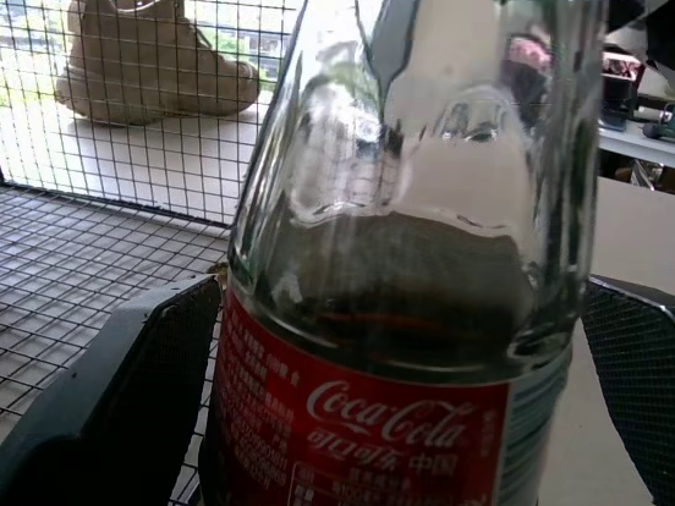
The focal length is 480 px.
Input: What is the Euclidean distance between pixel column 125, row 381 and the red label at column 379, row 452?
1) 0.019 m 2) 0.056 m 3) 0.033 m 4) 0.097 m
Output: 3
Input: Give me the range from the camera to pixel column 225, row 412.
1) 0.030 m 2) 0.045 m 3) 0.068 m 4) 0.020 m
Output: 3
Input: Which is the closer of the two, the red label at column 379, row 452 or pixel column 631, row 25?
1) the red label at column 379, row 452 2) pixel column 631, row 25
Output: 1
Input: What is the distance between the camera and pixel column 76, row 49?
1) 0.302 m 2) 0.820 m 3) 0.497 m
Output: 3
